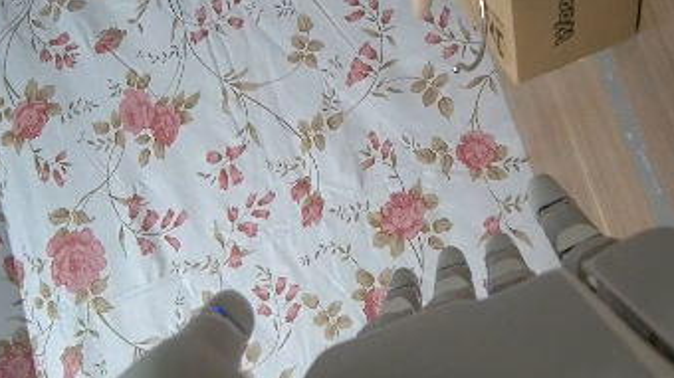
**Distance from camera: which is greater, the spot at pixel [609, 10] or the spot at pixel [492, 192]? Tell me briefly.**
Looks like the spot at pixel [492, 192].

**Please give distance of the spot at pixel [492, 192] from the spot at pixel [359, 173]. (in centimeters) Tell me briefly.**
About 16.8 cm.

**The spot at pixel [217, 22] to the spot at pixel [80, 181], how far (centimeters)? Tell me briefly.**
Approximately 27.8 cm.

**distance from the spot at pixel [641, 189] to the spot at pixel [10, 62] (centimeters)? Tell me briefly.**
Somewhere around 81.7 cm.

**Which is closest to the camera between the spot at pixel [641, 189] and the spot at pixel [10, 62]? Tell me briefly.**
The spot at pixel [641, 189], I think.

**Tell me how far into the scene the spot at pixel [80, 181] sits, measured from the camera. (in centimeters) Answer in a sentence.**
The spot at pixel [80, 181] sits about 65.5 cm away.

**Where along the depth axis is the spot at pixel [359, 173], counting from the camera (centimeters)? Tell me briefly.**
56.9 cm, roughly.

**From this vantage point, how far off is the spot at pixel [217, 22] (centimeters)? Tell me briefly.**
About 63.7 cm from the camera.

